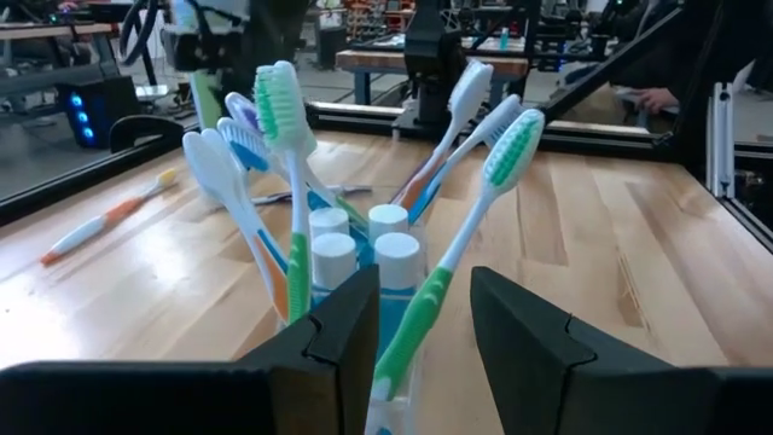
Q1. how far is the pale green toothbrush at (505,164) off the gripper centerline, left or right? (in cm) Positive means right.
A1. 2.9

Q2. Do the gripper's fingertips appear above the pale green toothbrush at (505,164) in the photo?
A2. no

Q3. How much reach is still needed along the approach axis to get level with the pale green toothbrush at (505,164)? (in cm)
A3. 3.5

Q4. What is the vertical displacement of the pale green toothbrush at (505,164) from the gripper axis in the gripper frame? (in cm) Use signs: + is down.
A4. -2.8

